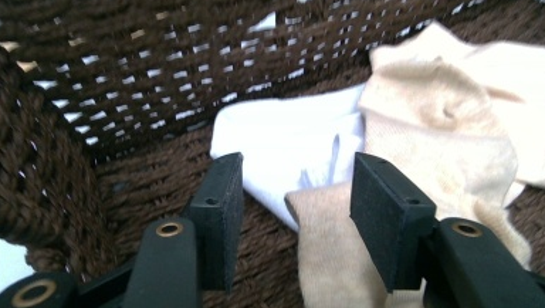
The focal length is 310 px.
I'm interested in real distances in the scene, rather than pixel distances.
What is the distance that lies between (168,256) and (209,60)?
0.138m

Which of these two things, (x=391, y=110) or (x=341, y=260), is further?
(x=391, y=110)

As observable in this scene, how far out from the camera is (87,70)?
0.147 metres

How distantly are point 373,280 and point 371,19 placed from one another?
16.8cm

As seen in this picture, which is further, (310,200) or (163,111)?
(163,111)

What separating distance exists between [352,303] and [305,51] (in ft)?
0.501

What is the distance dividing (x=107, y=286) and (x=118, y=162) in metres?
0.147

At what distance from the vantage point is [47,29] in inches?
5.01

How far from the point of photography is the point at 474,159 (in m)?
0.143

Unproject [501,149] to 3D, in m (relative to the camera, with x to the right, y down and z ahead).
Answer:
(0.108, -0.002, 0.147)

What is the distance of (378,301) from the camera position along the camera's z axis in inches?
4.35

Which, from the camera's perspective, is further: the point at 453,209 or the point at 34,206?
the point at 453,209

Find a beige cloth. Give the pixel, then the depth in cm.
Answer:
[435,148], 14.6 cm

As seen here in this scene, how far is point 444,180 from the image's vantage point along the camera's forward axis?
136 mm

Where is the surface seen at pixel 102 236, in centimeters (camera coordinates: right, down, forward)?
(-8.5, 4.1, 14.9)

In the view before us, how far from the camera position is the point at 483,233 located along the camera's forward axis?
0.066 metres

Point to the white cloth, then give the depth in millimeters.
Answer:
(291, 141), 176 millimeters

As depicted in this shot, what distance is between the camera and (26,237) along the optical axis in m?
0.095

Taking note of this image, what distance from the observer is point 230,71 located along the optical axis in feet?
0.613
